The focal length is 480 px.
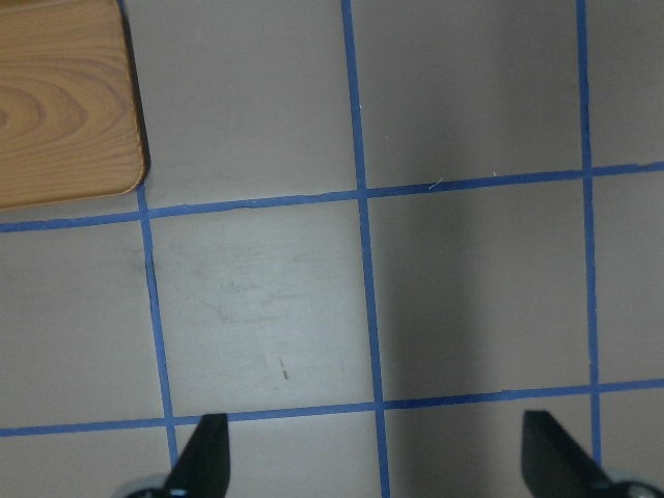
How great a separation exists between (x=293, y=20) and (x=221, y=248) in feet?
0.840

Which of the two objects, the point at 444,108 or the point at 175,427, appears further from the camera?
the point at 175,427

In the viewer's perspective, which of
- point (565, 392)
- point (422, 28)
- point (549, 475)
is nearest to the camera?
point (549, 475)

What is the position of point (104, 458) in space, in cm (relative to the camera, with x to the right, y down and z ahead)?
(-27.2, 24.6, 56.1)

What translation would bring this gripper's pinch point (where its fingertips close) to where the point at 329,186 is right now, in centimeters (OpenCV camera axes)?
(-2.0, -12.6, 36.2)

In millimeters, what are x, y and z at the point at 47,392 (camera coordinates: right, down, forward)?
(-336, 168, 554)

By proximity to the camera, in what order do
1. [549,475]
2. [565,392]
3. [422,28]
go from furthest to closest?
[565,392] > [422,28] > [549,475]

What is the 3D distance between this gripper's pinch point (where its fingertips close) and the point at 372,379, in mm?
393

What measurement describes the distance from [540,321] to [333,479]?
297mm

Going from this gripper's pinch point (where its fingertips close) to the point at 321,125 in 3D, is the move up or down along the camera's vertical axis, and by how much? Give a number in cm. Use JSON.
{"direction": "up", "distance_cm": 19.1}

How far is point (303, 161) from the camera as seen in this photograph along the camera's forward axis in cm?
52.1

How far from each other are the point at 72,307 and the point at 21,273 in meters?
0.069

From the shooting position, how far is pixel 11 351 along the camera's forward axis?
0.551m

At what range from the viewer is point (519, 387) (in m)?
0.538

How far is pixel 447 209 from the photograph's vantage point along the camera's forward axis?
52.1cm

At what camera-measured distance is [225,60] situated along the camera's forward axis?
51.2cm

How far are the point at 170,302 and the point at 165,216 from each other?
0.097 m

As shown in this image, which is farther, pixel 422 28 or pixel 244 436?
pixel 244 436

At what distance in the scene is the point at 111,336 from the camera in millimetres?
546

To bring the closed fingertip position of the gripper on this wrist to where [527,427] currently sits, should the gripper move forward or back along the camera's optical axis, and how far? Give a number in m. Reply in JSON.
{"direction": "back", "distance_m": 0.019}

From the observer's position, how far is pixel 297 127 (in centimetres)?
51.7

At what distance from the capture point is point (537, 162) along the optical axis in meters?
0.513

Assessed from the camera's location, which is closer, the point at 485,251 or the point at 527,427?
the point at 527,427

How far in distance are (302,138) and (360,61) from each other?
0.332ft

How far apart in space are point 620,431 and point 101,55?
2.321 feet

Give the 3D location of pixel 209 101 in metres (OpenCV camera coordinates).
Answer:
(-0.137, -0.159, 0.517)

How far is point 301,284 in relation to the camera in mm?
534
